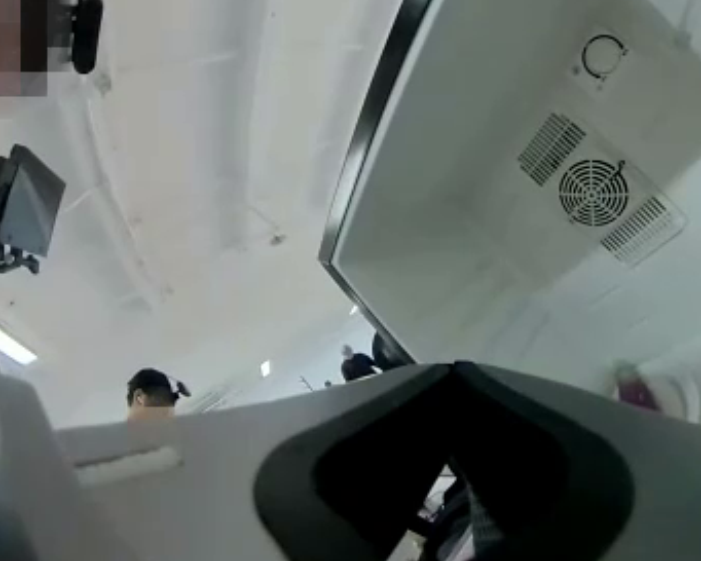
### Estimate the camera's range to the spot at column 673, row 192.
19.6 centimeters

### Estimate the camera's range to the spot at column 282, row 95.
285.8 centimeters

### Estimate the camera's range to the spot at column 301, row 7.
207.9 centimeters

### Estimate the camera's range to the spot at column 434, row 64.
17.2 centimeters

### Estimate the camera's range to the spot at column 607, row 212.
26.7 centimeters

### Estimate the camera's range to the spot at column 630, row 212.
24.5 centimeters

